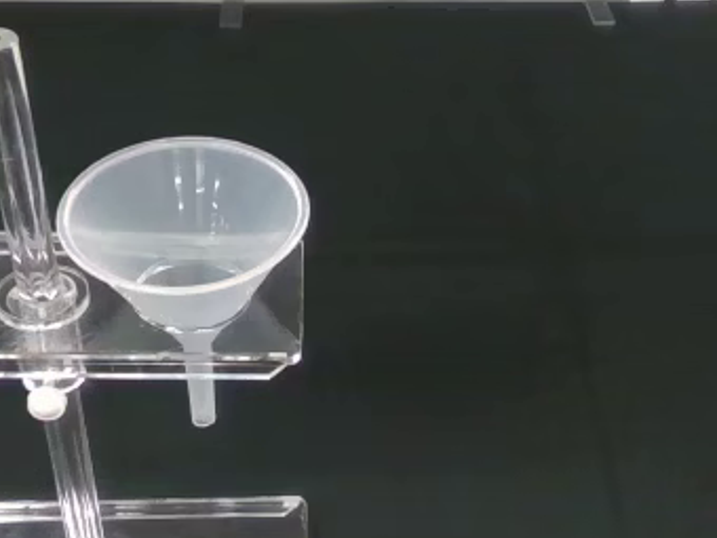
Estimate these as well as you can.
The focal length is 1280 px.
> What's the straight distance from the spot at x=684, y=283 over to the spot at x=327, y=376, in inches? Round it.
9 in
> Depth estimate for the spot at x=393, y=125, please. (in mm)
913 mm
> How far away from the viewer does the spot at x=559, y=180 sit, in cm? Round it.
86 cm
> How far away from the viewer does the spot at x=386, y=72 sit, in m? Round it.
0.97 m
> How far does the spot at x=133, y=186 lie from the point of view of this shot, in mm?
490 mm
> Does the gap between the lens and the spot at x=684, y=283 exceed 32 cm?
Yes
